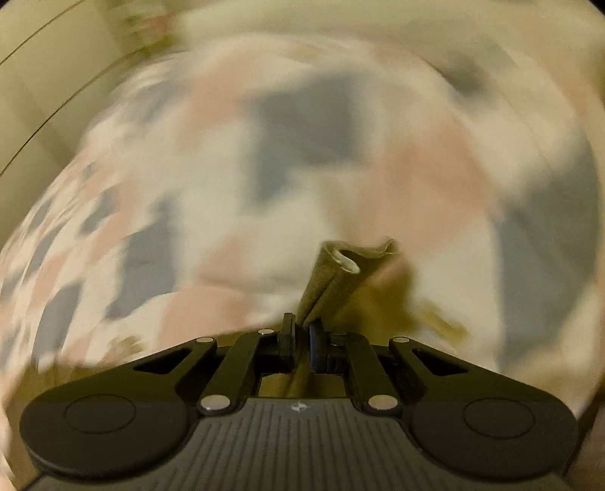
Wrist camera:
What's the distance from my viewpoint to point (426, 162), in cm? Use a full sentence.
From the lens, point (426, 162) is about 20.6 cm away.

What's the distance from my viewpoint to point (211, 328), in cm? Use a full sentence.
From the lens, point (211, 328) is about 25.1 cm away.

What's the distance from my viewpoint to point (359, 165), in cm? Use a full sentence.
From the lens, point (359, 165) is about 22.8 cm away.

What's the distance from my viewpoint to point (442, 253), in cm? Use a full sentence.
From the lens, point (442, 253) is about 17.8 cm away.

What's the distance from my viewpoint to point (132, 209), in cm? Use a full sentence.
From the lens, point (132, 209) is about 37.1 cm away.

